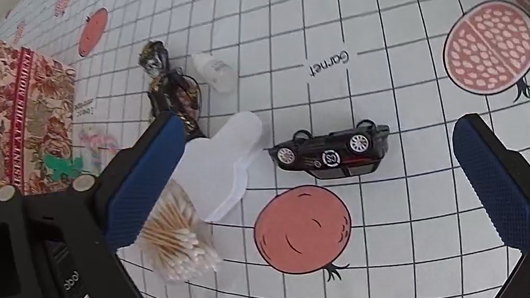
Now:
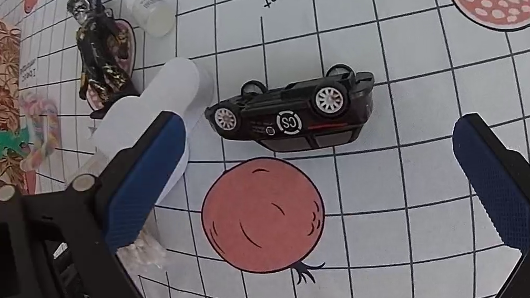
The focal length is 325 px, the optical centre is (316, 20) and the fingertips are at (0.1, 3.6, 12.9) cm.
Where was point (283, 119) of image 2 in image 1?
[327, 155]
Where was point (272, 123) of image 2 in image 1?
[319, 159]
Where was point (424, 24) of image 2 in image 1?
[426, 91]
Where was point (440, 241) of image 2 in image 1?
[436, 246]
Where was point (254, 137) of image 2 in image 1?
[305, 168]
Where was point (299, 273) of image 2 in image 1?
[329, 272]
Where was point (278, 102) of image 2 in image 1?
[324, 144]
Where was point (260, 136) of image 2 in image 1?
[309, 168]
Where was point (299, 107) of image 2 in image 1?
[338, 148]
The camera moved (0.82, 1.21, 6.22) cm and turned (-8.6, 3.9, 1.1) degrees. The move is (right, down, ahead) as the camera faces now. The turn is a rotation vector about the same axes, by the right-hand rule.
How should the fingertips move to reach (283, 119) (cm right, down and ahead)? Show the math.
In image 1: (327, 155)
Lens distortion: too large to triangulate
Depth by eye ≈ 11.3 cm
Right of the camera ≈ -1.2 cm
Down from the camera ≈ 3.6 cm
Offset = (right, down, depth) - fingertips = (-1.2, 3.6, 11.3) - (0.1, 3.6, 12.9) = (-1.3, 0.0, -1.6) cm
Between the fingers? yes
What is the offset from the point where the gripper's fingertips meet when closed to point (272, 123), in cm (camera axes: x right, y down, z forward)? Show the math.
In image 1: (319, 159)
Lens distortion: too large to triangulate
Depth by eye ≈ 11.5 cm
Right of the camera ≈ -1.6 cm
Down from the camera ≈ 3.8 cm
Offset = (right, down, depth) - fingertips = (-1.6, 3.8, 11.5) - (0.1, 3.6, 12.9) = (-1.7, 0.2, -1.4) cm
Between the fingers? yes
